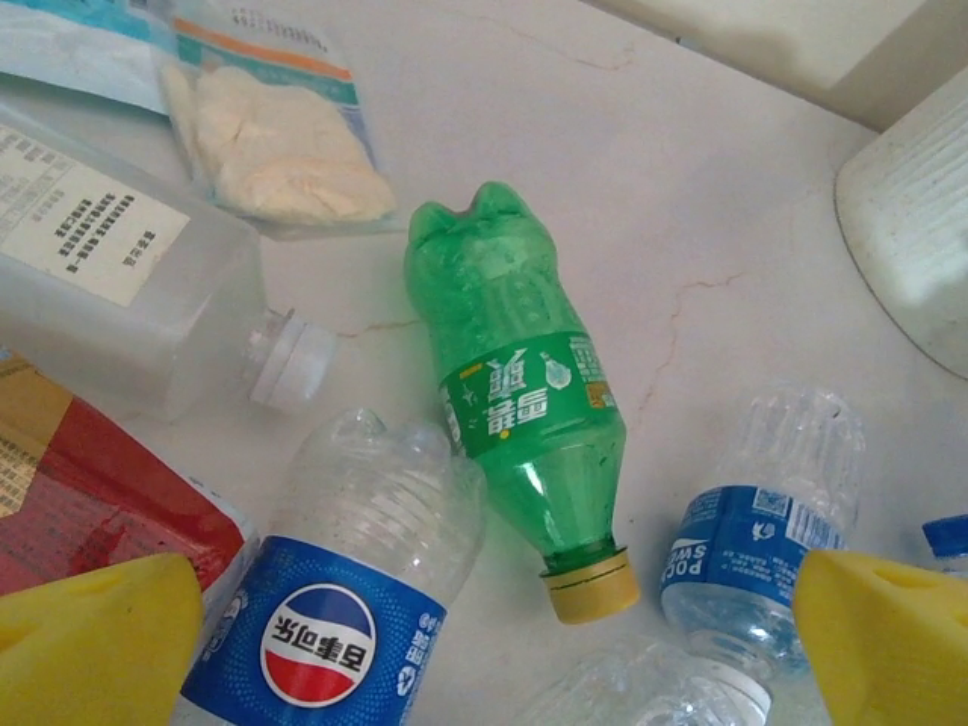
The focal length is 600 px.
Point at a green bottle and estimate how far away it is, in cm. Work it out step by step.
Location: (530, 404)
Edge pixels: (453, 211), (609, 613)
Apparent span = √((609 - 453)² + (613 - 211)²) = 431 px
Physical span ≈ 15.1 cm
Depth = focal length × physical span / apparent span = 600 × 15.1 / 431 = 21.0 cm
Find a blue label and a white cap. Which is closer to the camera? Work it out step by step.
Blue label: pixel (321, 642), depth ≈ 13.9 cm
White cap: pixel (291, 377), depth ≈ 17.9 cm
Compare the depths: 13.9 < 17.9
Answer: blue label
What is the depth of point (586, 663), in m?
0.207
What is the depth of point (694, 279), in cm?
35.3
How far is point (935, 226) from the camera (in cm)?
40.2
